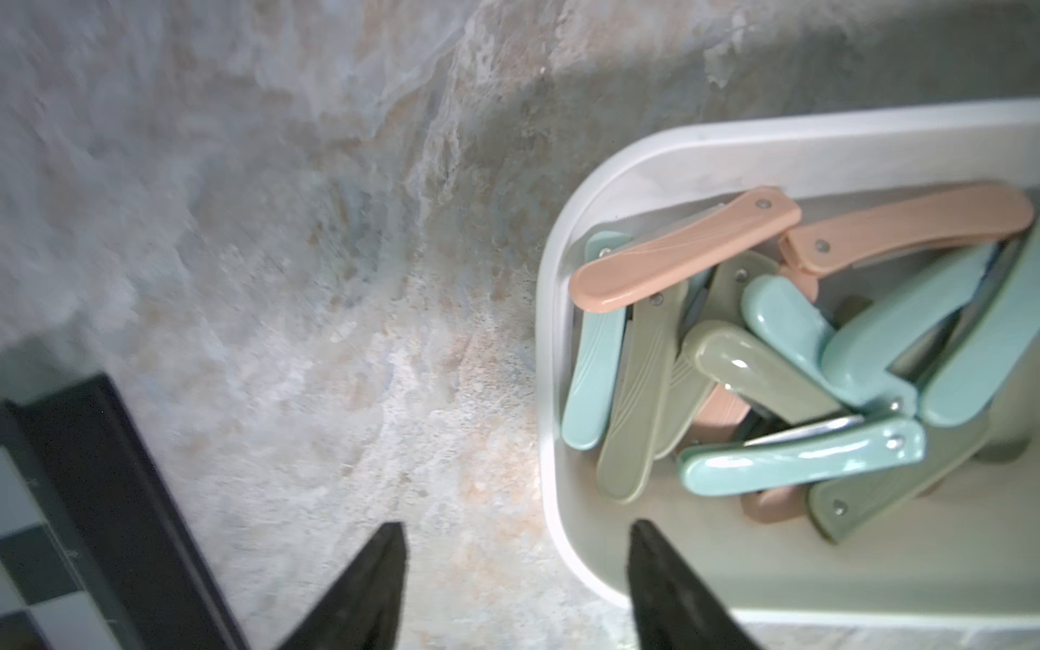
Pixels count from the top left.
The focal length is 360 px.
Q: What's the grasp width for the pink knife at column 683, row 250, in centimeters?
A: Best guess: 2.1 centimeters.
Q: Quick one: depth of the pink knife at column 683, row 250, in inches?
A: It's roughly 6.1 inches from the lens.
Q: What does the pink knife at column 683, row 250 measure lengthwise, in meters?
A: Somewhere around 0.101 meters.
